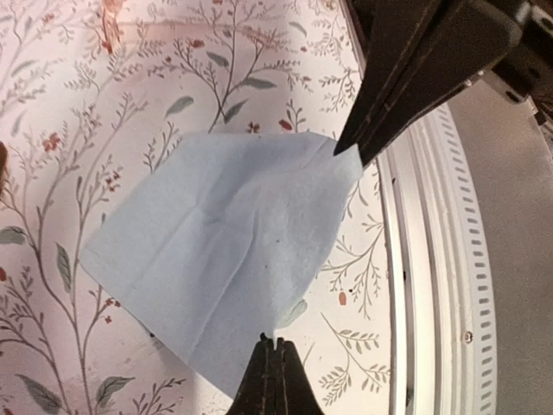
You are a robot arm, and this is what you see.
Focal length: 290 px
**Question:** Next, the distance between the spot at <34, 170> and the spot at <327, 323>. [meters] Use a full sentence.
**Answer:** A string stretched from the spot at <34, 170> to the spot at <327, 323> would measure 0.21 m.

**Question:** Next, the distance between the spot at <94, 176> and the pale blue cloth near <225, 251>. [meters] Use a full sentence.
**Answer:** A string stretched from the spot at <94, 176> to the pale blue cloth near <225, 251> would measure 0.09 m.

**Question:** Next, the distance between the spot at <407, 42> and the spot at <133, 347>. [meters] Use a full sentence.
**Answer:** A string stretched from the spot at <407, 42> to the spot at <133, 347> would measure 0.18 m.

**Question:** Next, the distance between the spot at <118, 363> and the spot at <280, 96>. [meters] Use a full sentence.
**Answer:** A string stretched from the spot at <118, 363> to the spot at <280, 96> would measure 0.21 m.

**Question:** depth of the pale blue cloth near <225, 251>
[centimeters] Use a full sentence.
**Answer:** The camera is separated from the pale blue cloth near <225, 251> by 15 cm.

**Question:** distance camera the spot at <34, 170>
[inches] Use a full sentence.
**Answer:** The camera is separated from the spot at <34, 170> by 6 in.

